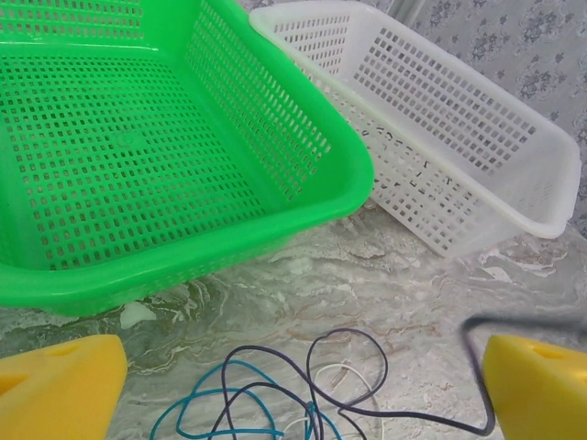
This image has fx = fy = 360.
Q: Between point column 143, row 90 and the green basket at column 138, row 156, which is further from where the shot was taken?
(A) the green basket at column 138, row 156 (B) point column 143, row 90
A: (B)
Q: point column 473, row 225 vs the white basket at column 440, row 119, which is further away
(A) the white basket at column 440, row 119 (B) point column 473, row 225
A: (A)
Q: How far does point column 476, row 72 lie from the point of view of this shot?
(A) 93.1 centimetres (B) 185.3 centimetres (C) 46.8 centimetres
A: (C)
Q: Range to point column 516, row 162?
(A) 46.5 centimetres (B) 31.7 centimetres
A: (A)
